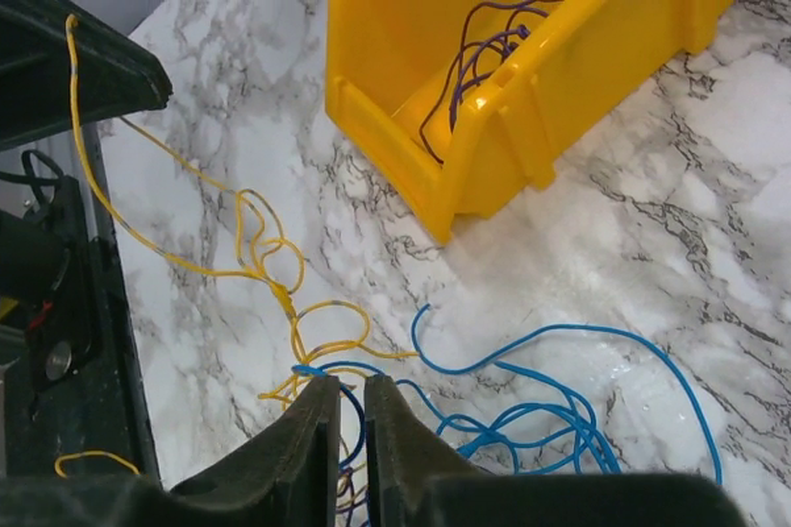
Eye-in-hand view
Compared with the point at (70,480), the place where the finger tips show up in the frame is higher.
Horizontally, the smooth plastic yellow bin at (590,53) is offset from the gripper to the right.
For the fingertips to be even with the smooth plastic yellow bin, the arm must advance 13.0 cm.
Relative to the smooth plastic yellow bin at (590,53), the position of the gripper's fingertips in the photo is lower.
